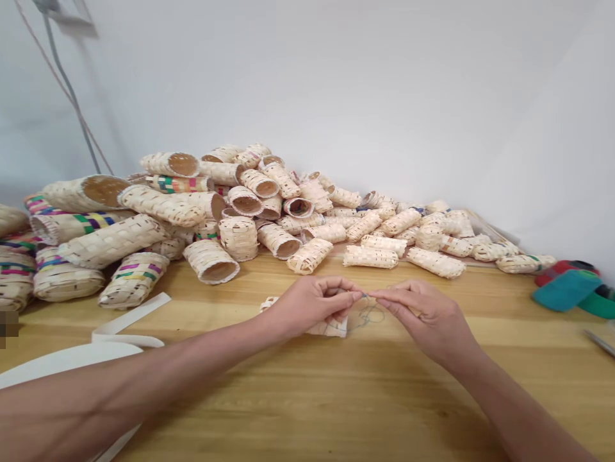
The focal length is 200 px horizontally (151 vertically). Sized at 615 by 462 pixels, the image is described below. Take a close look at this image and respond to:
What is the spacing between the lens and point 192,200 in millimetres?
434

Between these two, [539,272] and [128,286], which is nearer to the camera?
[128,286]

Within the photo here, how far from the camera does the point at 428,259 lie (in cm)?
40.4

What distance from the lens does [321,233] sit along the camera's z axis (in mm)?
482

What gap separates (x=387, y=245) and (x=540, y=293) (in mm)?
311

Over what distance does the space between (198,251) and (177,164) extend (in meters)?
0.277

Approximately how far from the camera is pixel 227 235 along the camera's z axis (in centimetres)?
39.6

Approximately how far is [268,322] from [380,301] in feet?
0.423

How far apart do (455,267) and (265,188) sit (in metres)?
0.492

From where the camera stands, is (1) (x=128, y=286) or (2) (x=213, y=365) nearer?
(2) (x=213, y=365)

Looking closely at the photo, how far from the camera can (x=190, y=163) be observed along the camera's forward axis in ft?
1.506

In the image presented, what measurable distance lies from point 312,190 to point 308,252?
23.2 centimetres

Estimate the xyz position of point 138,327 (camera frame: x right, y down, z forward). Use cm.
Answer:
(-21.3, 16.5, 29.2)

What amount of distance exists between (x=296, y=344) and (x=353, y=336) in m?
0.078

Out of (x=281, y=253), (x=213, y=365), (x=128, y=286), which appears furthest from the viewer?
(x=281, y=253)

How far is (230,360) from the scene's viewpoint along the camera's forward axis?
0.185 metres

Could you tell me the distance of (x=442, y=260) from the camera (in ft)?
1.287

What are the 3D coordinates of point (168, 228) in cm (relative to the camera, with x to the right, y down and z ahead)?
(-27.1, -0.5, 44.7)

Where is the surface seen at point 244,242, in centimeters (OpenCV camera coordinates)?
(-11.8, 3.1, 41.2)

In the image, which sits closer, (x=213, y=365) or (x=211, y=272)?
(x=213, y=365)

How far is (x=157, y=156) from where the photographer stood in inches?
16.90

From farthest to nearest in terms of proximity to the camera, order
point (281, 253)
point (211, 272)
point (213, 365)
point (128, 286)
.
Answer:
point (281, 253), point (211, 272), point (128, 286), point (213, 365)

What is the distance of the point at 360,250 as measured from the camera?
1.358 feet
